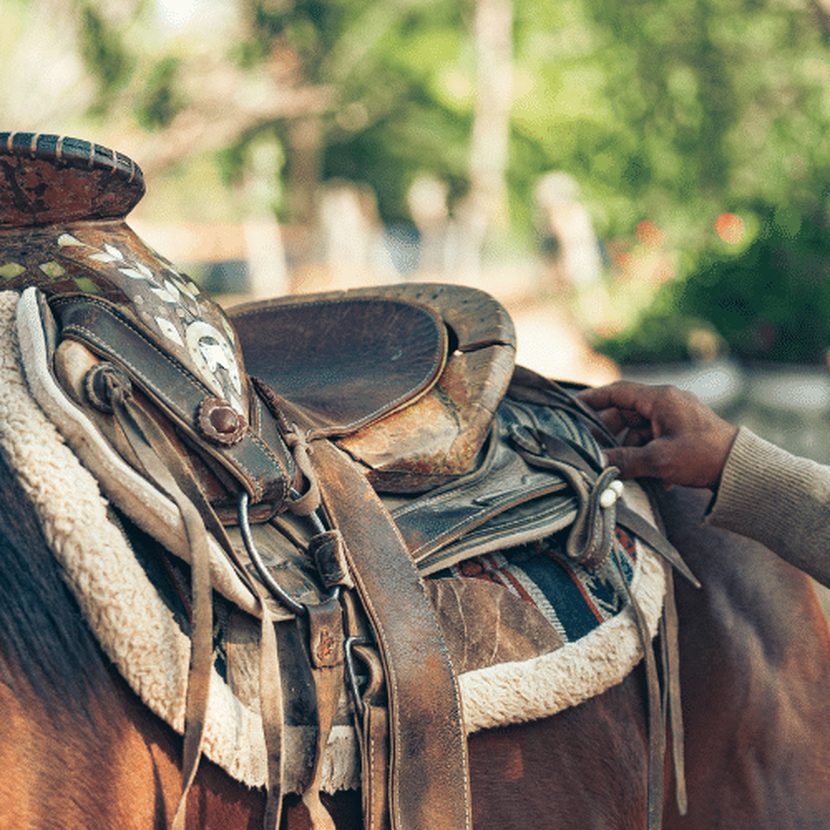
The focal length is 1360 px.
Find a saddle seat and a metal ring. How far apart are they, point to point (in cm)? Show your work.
Saddle seat: pixel (387, 374), depth ≈ 106.7 cm
Metal ring: pixel (261, 561), depth ≈ 82.9 cm
Difference across the image ≈ 15.6 cm
Depth difference = 106.7 - 82.9 = 23.8 cm
Straight-line distance = √(difference across the image² + depth difference²) = √(15.6² + 23.8²) = 28.5 cm
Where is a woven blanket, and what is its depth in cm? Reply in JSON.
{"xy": [148, 610], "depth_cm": 78.9}
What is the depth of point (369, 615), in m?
0.865
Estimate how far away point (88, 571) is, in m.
0.785
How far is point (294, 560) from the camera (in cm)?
87.9
